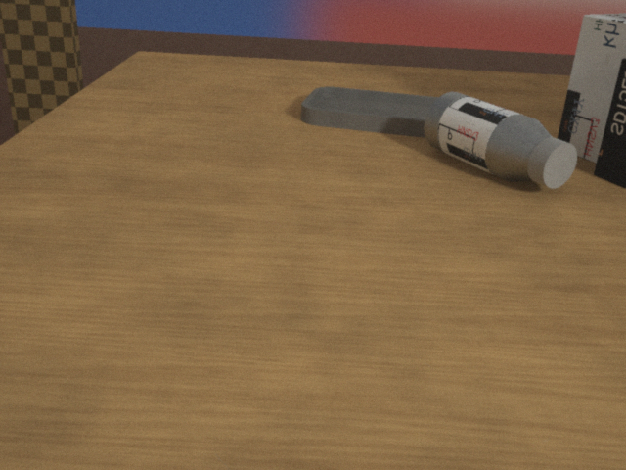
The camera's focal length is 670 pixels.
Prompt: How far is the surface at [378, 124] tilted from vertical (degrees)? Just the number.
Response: 0

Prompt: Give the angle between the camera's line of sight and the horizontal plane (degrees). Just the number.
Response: 26

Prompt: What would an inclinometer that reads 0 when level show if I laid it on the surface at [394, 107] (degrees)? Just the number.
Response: 2

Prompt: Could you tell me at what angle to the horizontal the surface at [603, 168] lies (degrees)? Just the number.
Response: 90

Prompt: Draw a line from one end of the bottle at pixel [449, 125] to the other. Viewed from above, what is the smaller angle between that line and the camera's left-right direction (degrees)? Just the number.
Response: 59

